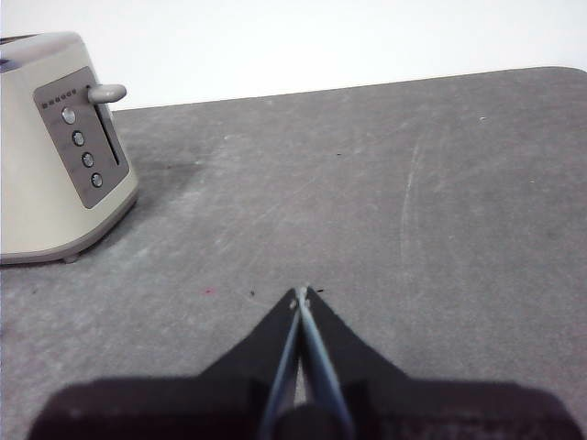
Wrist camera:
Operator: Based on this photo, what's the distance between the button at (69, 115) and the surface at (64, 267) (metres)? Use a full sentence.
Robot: Measured in 3D, the distance from the button at (69, 115) to the surface at (64, 267) is 0.137 meters.
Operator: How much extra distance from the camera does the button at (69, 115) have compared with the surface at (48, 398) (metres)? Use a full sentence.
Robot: Relative to the surface at (48, 398), the button at (69, 115) is further back by 0.092 meters.
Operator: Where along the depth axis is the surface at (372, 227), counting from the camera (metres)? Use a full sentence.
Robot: Measured from the camera, the surface at (372, 227) is 0.370 meters away.
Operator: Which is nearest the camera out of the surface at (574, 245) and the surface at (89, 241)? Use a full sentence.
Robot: Comparing the surface at (574, 245) with the surface at (89, 241), the nearer to the camera is the surface at (574, 245).
